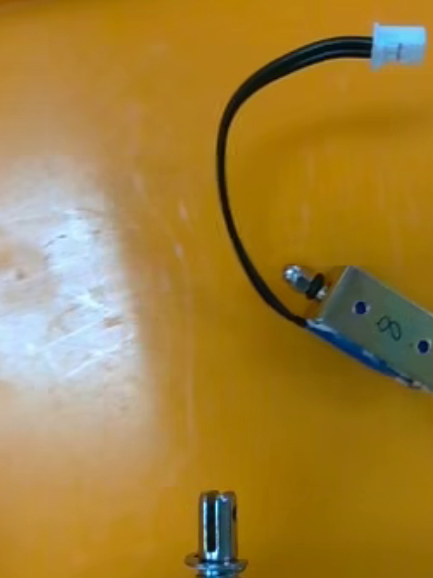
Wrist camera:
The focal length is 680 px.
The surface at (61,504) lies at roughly 144 millimetres from the camera.
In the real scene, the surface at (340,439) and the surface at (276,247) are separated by 44 millimetres, point to point.
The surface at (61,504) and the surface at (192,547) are 30 millimetres apart.
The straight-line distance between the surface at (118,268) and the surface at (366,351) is 55 millimetres.
